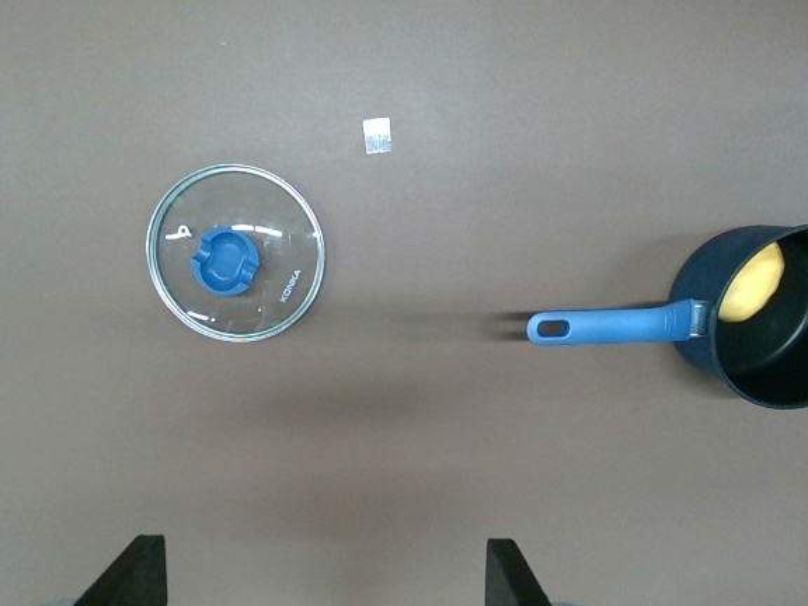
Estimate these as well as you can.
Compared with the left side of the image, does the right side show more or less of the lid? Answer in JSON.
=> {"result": "less"}
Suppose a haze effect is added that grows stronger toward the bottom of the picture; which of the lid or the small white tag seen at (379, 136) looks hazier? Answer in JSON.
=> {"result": "the lid"}
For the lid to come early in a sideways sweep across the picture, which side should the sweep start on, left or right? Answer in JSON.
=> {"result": "left"}
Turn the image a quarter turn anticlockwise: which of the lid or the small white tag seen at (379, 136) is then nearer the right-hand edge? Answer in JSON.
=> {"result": "the lid"}
